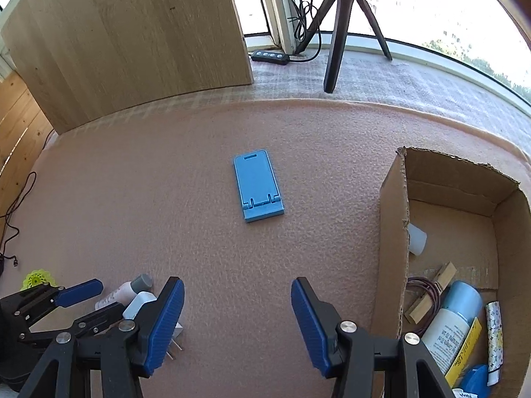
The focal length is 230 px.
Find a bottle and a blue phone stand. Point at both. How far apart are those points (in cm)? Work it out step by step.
Bottle: at (125, 290), depth ≈ 19.3 cm
Blue phone stand: at (258, 186), depth ≈ 21.2 cm
Difference in the image plane ≈ 16.0 cm
Depth difference = 21.2 - 19.3 = 1.9 cm
Straight-line distance = √(difference in the image plane² + depth difference²) = √(16.0² + 1.9²) = 16.1 cm
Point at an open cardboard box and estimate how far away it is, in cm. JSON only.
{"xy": [393, 240], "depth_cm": 12.6}
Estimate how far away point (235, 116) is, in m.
0.268
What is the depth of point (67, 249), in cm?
26.3
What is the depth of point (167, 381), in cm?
16.4
